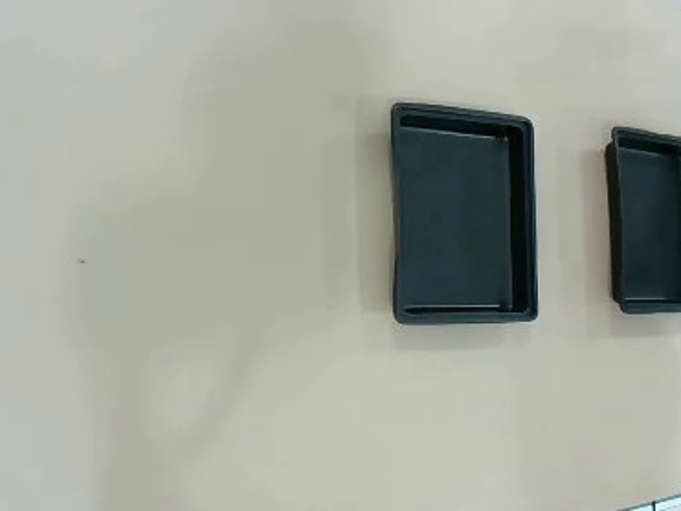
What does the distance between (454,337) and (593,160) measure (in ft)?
0.796

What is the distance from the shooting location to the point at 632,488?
2.060 ft

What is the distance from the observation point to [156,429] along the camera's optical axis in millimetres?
508

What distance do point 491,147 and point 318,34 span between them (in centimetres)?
19.2

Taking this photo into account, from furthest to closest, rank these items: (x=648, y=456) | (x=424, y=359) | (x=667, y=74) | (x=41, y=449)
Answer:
(x=667, y=74)
(x=648, y=456)
(x=424, y=359)
(x=41, y=449)

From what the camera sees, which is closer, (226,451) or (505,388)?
(226,451)

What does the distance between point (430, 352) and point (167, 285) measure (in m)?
0.234

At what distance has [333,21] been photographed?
0.580 metres

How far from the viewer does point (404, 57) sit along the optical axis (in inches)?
23.47

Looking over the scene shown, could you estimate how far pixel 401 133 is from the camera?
1.921 ft

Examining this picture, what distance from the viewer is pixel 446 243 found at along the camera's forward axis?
0.590 metres

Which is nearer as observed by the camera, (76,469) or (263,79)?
(76,469)

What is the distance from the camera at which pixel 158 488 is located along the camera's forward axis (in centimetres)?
50.3

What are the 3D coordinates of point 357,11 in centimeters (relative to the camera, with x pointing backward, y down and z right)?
(-58.8, -22.6, 1.2)

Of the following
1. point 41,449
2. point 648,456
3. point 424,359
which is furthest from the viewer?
point 648,456

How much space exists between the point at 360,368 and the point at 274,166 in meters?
0.186

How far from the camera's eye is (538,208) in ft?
2.040

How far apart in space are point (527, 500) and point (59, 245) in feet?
1.589

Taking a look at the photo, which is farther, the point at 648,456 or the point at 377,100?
the point at 648,456

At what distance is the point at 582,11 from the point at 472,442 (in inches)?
18.56

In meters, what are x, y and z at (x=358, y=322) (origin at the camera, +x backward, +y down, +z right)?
(-0.561, 0.057, 0.015)

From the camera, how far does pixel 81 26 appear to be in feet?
1.700

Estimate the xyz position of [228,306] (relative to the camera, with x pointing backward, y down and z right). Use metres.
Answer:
(-0.533, 0.040, -0.092)
